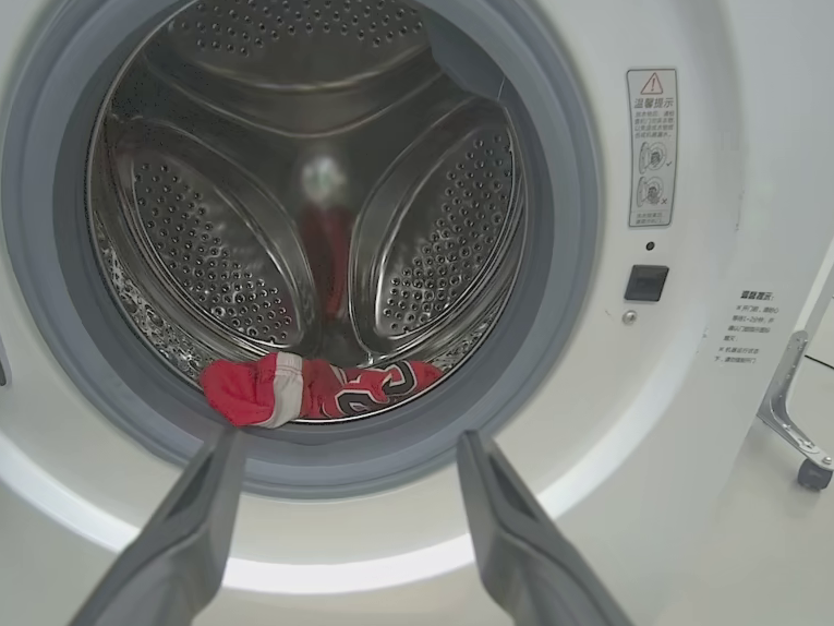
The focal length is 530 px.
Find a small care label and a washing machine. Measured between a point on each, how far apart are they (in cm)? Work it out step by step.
Small care label: at (653, 104), depth ≈ 25.9 cm
Washing machine: at (9, 183), depth ≈ 26.6 cm
Offset across the image ≈ 33.0 cm
Depth offset = 26.6 - 25.9 = 0.7 cm
Straight-line distance = √(offset across the image² + depth offset²) = √(33.0² + 0.7²) = 33.0 cm
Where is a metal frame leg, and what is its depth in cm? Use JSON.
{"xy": [819, 467], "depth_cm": 87.2}
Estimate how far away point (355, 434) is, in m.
0.390
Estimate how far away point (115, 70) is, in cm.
25.8
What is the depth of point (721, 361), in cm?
30.9
